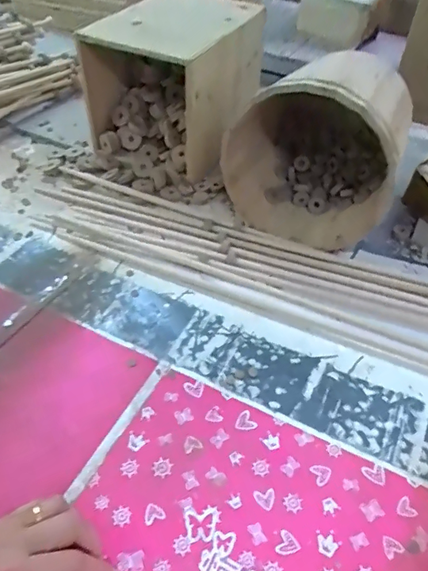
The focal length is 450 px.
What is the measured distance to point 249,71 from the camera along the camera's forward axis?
2.479 feet

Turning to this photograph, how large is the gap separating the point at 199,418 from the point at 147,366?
0.284ft

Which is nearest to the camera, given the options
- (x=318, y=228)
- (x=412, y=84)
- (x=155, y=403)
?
(x=155, y=403)

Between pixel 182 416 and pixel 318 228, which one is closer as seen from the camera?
pixel 182 416

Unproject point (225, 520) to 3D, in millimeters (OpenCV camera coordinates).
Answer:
(10, 212, 403)

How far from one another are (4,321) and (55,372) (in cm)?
10.0

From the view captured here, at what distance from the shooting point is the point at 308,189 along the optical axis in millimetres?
686

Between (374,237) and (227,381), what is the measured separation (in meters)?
0.328

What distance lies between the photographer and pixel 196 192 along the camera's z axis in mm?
723

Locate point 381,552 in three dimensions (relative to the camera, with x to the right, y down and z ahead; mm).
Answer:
(146, 232, 387)

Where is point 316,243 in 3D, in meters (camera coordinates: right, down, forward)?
(0.148, -0.061, 0.646)

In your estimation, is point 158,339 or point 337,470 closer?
point 337,470

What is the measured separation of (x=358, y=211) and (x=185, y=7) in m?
0.447

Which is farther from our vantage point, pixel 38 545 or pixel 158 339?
pixel 158 339

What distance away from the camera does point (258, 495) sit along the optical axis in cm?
41.8

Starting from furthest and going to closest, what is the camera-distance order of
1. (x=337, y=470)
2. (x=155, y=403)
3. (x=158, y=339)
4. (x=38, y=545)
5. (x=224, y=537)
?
(x=158, y=339)
(x=155, y=403)
(x=337, y=470)
(x=224, y=537)
(x=38, y=545)

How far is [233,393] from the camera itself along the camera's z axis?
1.608 ft

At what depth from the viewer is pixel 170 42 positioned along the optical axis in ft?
2.534

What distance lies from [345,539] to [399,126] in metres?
0.469

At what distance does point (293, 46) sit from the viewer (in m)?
2.218

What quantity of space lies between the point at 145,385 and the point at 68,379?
90 millimetres

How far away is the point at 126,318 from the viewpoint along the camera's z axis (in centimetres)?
56.1

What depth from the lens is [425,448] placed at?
1.480ft
